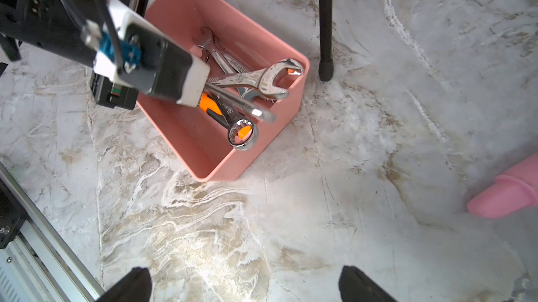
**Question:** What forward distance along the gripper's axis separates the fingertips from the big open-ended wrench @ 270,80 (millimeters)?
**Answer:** 148

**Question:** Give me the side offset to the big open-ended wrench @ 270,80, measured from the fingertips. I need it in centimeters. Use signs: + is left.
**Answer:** -2.2

